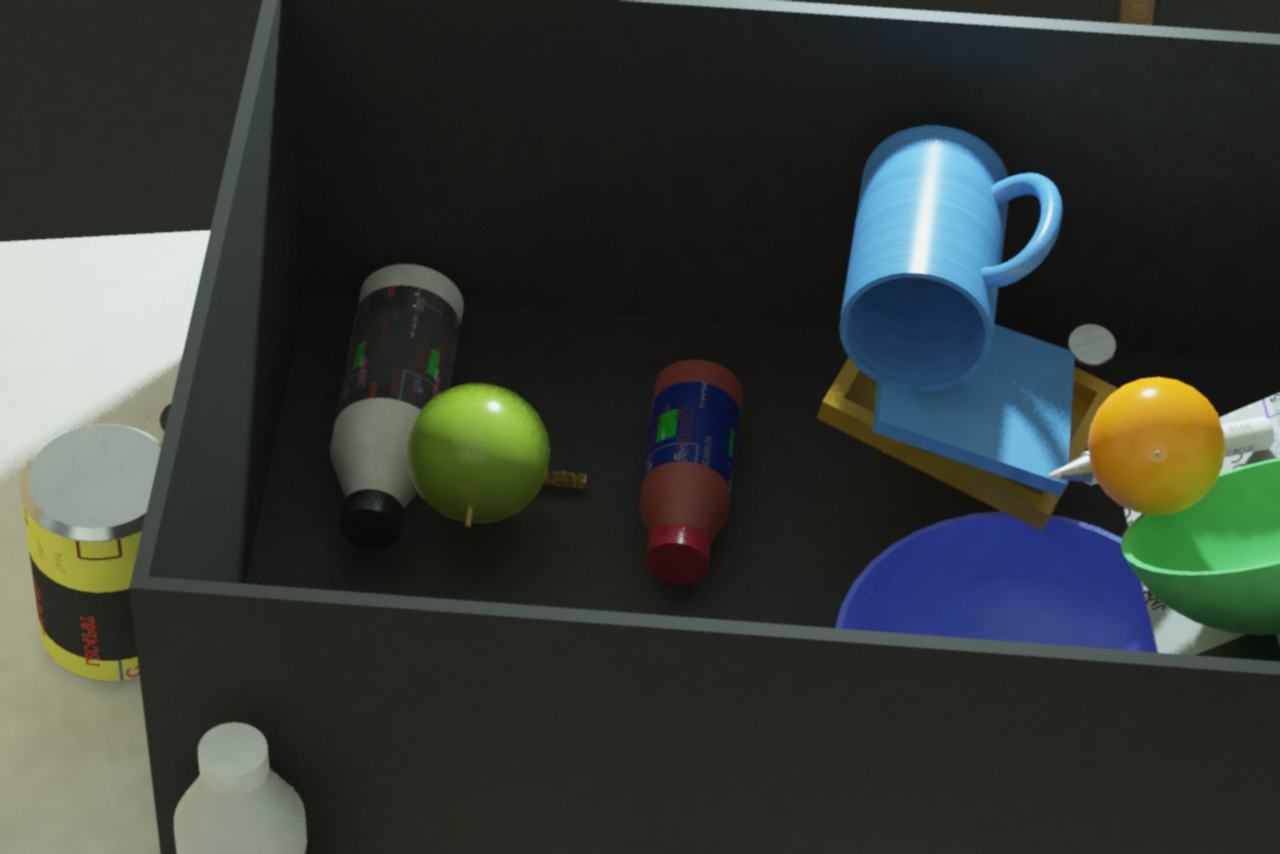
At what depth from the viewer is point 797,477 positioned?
240.3cm

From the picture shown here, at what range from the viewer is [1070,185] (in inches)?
93.72

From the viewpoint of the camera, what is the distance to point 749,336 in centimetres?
246.9

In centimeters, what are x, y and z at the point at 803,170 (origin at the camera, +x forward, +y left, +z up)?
(239.1, -8.1, 12.7)

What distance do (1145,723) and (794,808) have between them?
167mm

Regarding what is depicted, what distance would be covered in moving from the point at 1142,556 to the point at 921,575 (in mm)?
167

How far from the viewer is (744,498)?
2393mm

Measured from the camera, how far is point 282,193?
2.384m

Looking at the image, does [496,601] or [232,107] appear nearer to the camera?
[496,601]

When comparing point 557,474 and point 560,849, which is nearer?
point 560,849

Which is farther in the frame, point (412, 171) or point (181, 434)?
point (412, 171)

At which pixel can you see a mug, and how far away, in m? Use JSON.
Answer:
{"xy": [934, 256], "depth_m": 2.244}

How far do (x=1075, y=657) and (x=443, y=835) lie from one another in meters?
0.314

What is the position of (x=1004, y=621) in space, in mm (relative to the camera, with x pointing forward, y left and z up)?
(2325, -176, -94)

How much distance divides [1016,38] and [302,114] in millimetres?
359

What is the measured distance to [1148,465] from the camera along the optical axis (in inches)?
84.88

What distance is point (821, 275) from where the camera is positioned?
2.444 m

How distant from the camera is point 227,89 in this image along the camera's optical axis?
3959 millimetres

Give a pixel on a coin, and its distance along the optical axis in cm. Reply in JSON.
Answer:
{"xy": [1092, 344], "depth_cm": 234.6}
